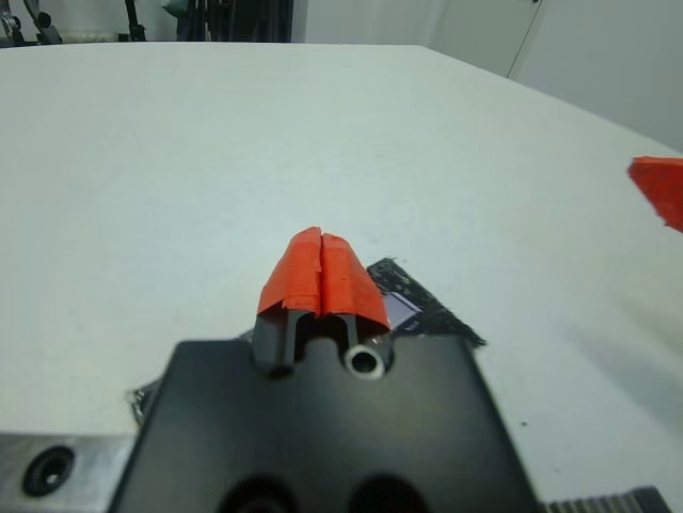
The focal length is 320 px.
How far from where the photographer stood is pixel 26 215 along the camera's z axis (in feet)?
0.552

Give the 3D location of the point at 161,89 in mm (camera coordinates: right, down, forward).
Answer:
(-160, -180, 321)

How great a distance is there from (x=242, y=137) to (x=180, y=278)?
0.545 ft

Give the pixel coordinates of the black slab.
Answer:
(416,314)

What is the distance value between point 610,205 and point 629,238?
0.190 ft

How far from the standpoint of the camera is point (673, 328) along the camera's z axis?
0.185 m

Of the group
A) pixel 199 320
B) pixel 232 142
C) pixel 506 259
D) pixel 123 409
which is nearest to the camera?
pixel 123 409

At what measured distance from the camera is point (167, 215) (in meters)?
0.184

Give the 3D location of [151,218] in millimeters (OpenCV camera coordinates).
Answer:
(-96, -28, 181)

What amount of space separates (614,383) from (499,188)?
18.3 cm

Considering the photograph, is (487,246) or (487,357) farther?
(487,246)

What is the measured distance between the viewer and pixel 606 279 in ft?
0.689

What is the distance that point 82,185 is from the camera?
0.193 meters

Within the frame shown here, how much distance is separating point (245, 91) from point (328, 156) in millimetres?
155

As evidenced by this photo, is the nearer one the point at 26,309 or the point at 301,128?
the point at 26,309

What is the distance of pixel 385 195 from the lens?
241 mm

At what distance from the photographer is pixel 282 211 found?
8.07 inches

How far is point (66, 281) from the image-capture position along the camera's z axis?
14.2 centimetres
